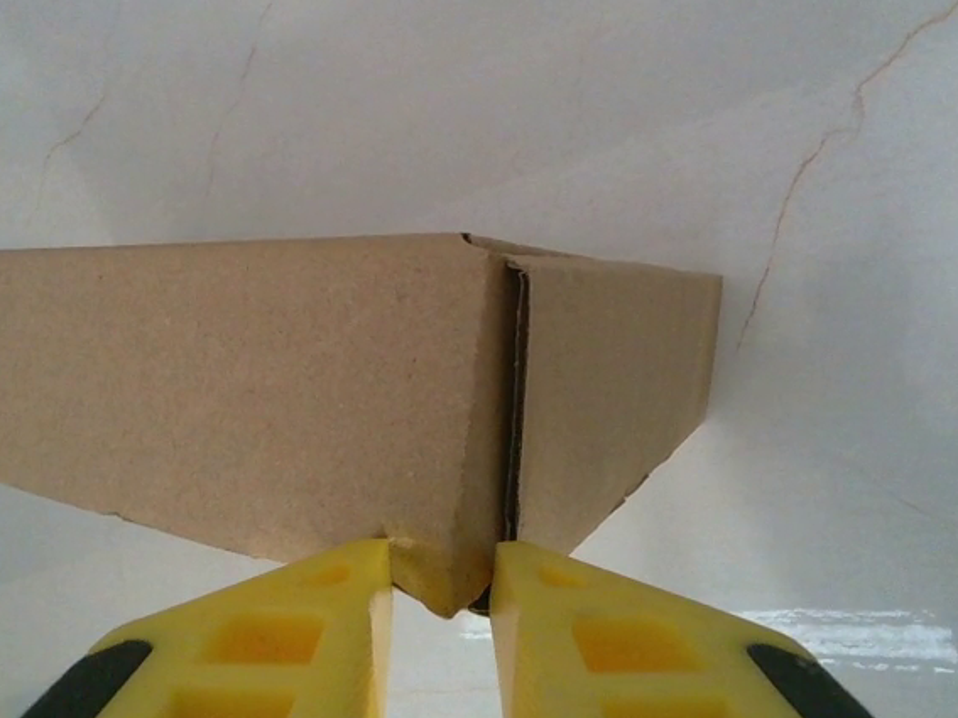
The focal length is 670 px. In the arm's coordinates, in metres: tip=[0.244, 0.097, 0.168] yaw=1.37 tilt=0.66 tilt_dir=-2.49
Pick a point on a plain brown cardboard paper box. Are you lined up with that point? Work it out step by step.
Plain brown cardboard paper box: pixel (446, 394)
Spot straight below the gripper: (485, 545)
Error right in the picture ≈ -0.009 m
Error up in the picture ≈ 0.024 m
Picture right, in the arm's axes = (cos(yaw), sin(yaw)) = (cos(1.37), sin(1.37)) = (0.199, 0.980)
Picture up, in the arm's axes = (-sin(yaw), cos(yaw)) = (-0.980, 0.199)
Move = error right × picture right + error up × picture up = -0.009 × (0.199, 0.980) + 0.024 × (-0.980, 0.199) = (-0.025, -0.004) m
New position = tip + move = (0.244, 0.097) + (-0.025, -0.004) = (0.219, 0.093) m
Length of the move = √((-0.025)² + (-0.004)²) = 0.025 m
Lined up (within 0.02 m)? 0.025 ≥ 0.02, so no
